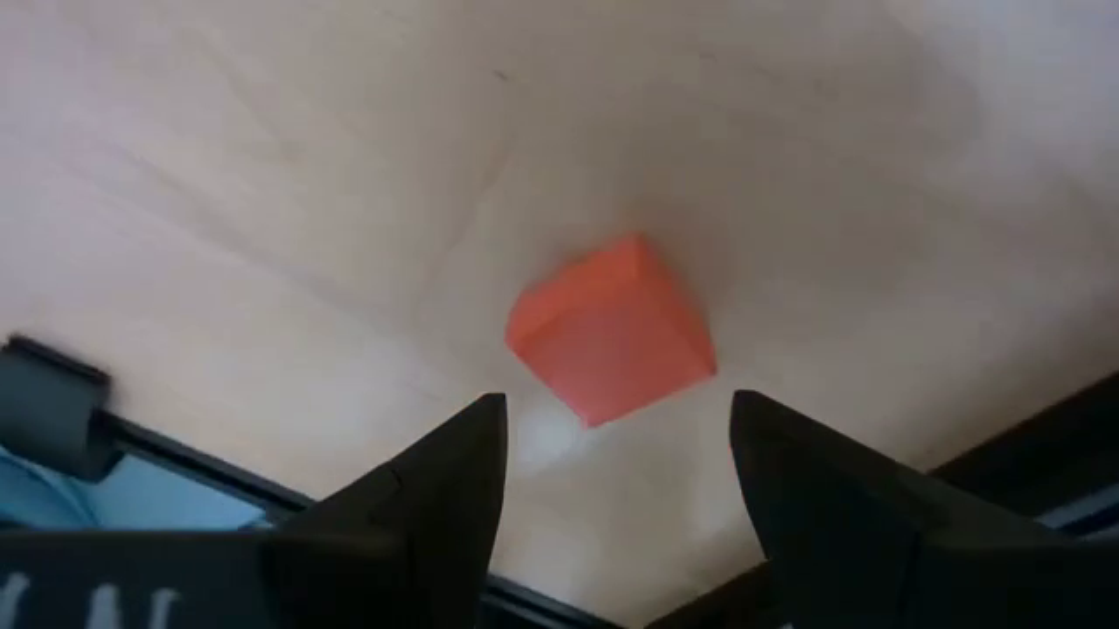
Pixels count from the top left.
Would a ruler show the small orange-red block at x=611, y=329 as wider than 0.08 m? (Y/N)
N
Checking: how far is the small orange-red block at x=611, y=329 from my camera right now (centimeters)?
about 10.5 cm
